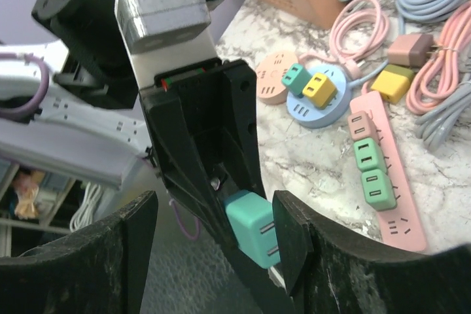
Q: When pixel columns are numbered from the left, which object has the smaller column index, the teal plug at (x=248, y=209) or the pink power strip?
A: the teal plug
Q: If the teal plug and the pink power strip swapped places, which way would the teal plug have to move across the image, right or left?
A: right
Q: Dragging both straight at the camera, does the yellow adapter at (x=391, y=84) reach it before the teal plug?
A: no
Q: Want the yellow adapter closer to the image centre? Push it from which side, right or left?
A: right
Q: After a vertical flip of this frame, where would the yellow adapter appear: left or right?
A: right
